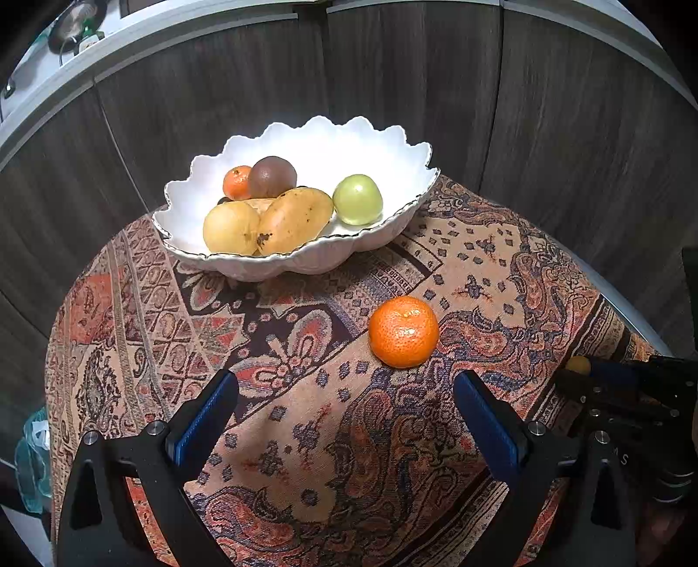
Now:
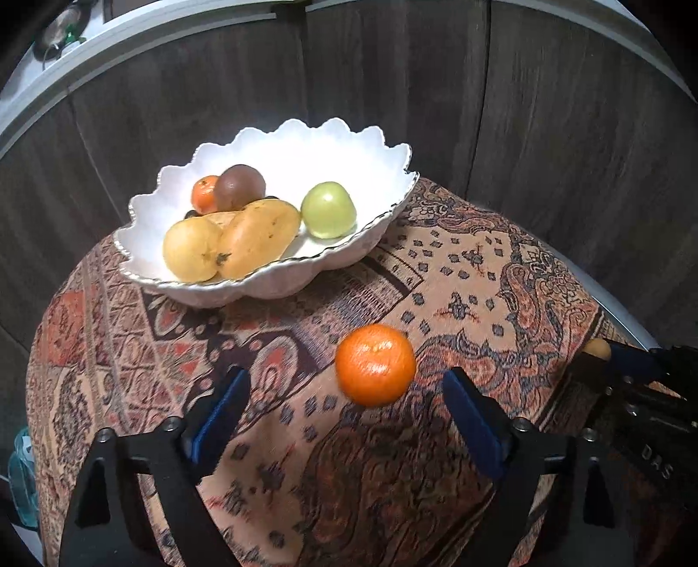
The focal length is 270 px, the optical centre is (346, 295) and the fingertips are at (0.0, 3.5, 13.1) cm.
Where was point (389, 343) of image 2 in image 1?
[417, 310]
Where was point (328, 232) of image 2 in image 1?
[358, 219]
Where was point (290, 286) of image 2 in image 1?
[330, 262]
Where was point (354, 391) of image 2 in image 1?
[386, 354]
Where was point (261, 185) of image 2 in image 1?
[293, 176]
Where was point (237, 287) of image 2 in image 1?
[285, 260]
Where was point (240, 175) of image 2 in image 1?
[273, 166]
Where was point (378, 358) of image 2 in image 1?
[408, 323]
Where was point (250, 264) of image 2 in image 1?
[292, 242]
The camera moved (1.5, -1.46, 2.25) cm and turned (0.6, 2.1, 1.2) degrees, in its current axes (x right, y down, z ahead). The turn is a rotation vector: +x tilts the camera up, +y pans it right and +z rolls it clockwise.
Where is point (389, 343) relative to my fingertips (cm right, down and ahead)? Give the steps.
In image 1: (417, 310)
Lens distortion: small
Corrected for the turn = (417, 310) rotated by (-0.6, -2.1, -1.2) degrees = (407, 311)
Shift in y = 311 - 343 = -32 px
Pixels from centre = 311 - 295 = 16 px
Depth = (focal length · move down - pixels from centre · move ahead) / shift = (270 · (-1.46) - 16 · 2.25) / (-32) = (-394.2 - 36) / (-32) = -430.2 / (-32) = 13.4 cm
Right of the camera = (x - centre x) · depth / focal length = (389 - 346) · 13.4 / 270 = 2.1 cm
Down from the camera = (y - centre y) · depth / focal length = (343 - 295) · 13.4 / 270 = 2.4 cm
Offset = (right, down, depth) - fingertips = (2.1, 2.4, 13.4) - (0.0, 3.5, 13.1) = (2.1, -1.1, 0.3) cm
Between the fingers? maybe
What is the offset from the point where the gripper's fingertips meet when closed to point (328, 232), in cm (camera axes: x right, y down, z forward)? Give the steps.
In image 1: (358, 219)
Lens distortion: small
Corrected for the turn = (358, 219) rotated by (-0.6, -2.1, -1.2) degrees = (347, 222)
Shift in x = 347 - 328 = 19 px
Pixels from centre = 347 - 346 = 1 px
Depth = (focal length · move right - pixels from centre · move ahead) / shift = (270 · 1.5 - 1 · 2.25) / 19 = (405 - 2.25) / 19 = 402.75 / 19 = 21.2 cm
Right of the camera ≈ -1.4 cm
Down from the camera ≈ -5.1 cm
Offset = (right, down, depth) - fingertips = (-1.4, -5.1, 21.2) - (0.0, 3.5, 13.1) = (-1.4, -8.6, 8.1) cm
Between the fingers? no
